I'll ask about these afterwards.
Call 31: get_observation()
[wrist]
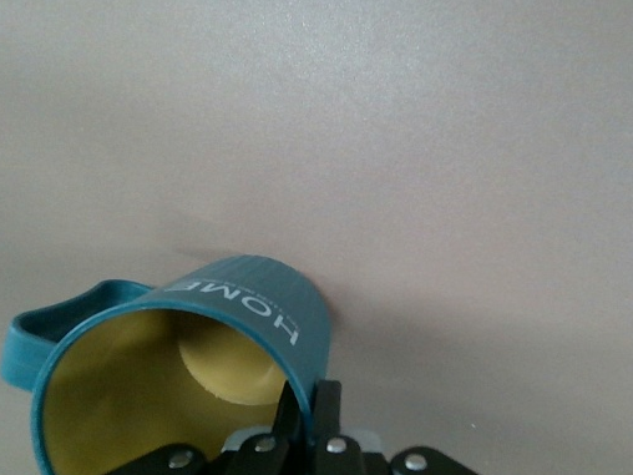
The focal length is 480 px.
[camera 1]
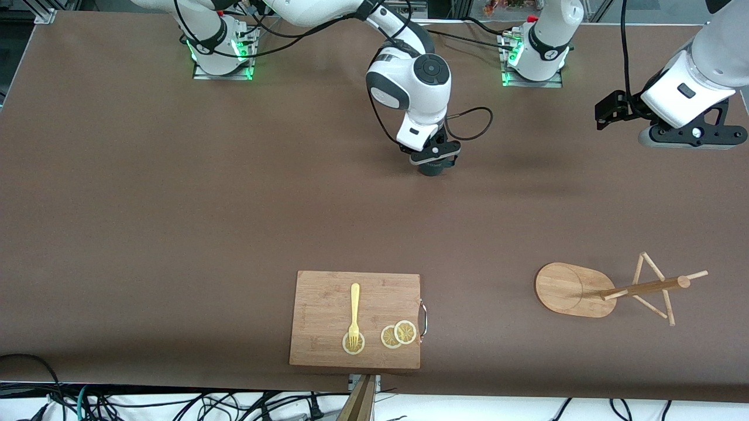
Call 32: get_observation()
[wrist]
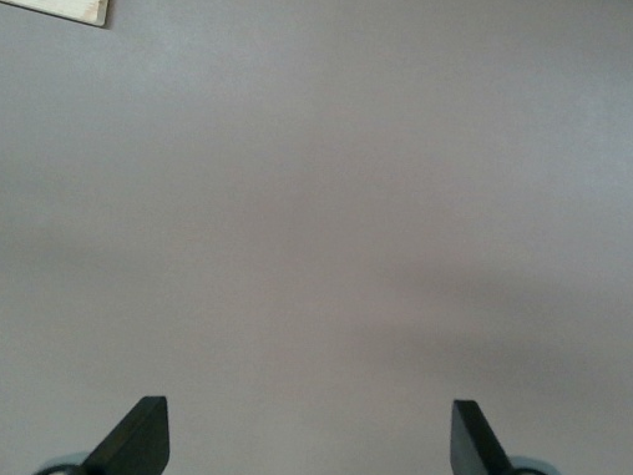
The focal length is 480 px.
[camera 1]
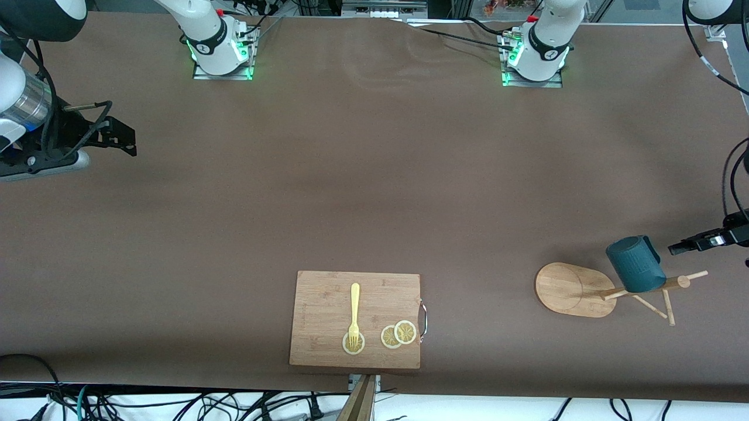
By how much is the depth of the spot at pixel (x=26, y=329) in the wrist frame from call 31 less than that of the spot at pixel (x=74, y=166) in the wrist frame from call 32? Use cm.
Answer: 36.7
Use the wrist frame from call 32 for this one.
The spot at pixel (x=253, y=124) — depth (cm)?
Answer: 52.8
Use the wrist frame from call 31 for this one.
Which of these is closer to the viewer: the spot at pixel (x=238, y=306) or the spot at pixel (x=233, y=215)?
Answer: spot at pixel (x=238, y=306)
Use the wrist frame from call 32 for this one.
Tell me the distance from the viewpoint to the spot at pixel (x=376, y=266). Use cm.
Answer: 55.2
